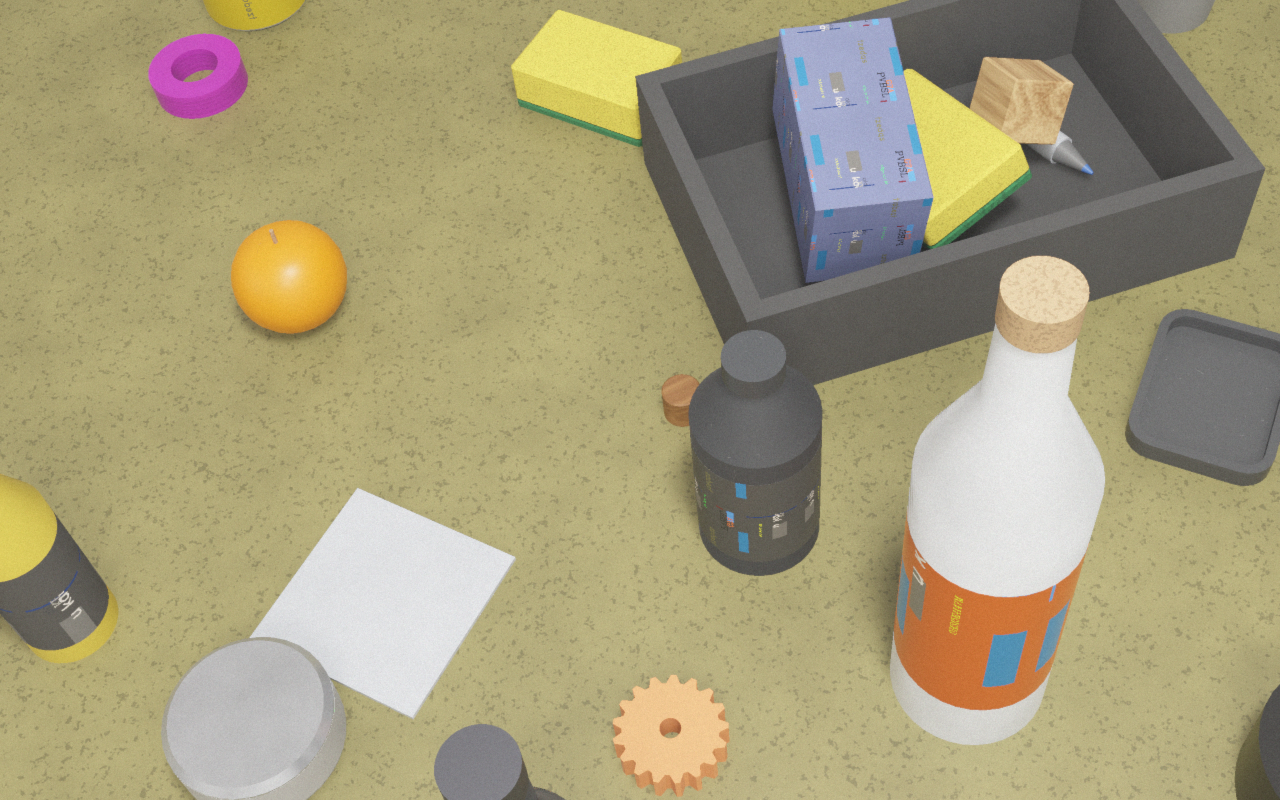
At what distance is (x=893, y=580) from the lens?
0.825 metres

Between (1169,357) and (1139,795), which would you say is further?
(1169,357)

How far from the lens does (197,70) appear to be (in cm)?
109.4

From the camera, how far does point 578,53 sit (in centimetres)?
102.2

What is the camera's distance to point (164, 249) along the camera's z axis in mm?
1000

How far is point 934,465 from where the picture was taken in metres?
0.627

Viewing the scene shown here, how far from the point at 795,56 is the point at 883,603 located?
30.8 centimetres

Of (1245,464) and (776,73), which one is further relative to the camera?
(776,73)

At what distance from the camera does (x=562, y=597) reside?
83.4cm

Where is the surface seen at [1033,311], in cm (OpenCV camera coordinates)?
(13.4, -3.0, 54.2)

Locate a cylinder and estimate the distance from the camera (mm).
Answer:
(678, 398), 876 mm

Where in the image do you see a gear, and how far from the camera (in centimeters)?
(677, 752), 76.1 centimeters

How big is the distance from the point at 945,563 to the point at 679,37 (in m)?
0.540

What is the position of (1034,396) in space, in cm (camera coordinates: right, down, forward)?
(14.2, -0.1, 57.3)

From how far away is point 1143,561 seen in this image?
81.9 centimetres

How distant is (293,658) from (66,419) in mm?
246

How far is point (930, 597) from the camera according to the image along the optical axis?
26.63 inches

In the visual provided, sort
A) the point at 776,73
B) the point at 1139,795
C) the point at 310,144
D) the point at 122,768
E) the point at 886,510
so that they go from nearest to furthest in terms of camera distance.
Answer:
1. the point at 1139,795
2. the point at 122,768
3. the point at 886,510
4. the point at 776,73
5. the point at 310,144

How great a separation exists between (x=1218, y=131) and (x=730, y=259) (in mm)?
285
